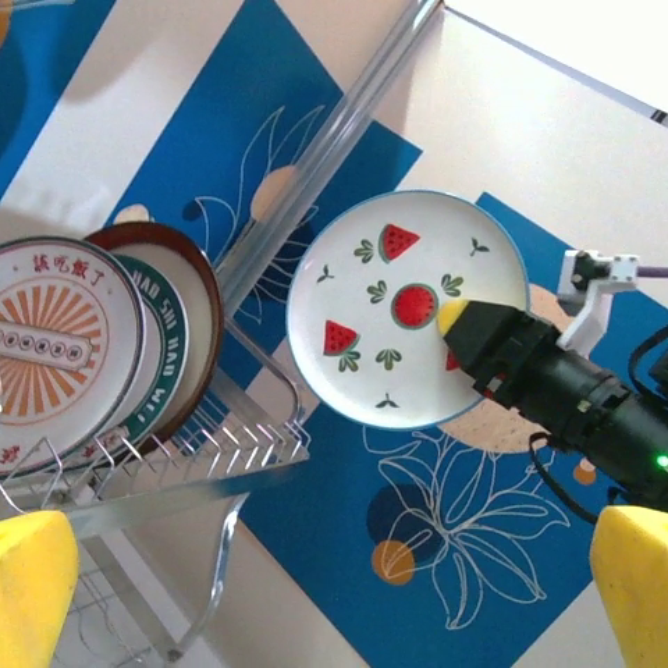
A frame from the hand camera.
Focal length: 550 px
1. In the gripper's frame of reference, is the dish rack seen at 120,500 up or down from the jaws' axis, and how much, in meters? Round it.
0.17m down
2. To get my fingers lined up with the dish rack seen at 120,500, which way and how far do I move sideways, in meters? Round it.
0.13m to the left
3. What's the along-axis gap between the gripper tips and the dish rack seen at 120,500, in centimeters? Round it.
about 20cm
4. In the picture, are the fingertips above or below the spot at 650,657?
above
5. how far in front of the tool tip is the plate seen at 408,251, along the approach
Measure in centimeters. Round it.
about 39cm
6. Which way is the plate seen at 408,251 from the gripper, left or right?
right
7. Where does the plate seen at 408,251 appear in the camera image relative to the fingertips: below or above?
above
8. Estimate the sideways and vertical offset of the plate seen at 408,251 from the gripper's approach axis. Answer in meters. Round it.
0.07m to the right / 0.07m down
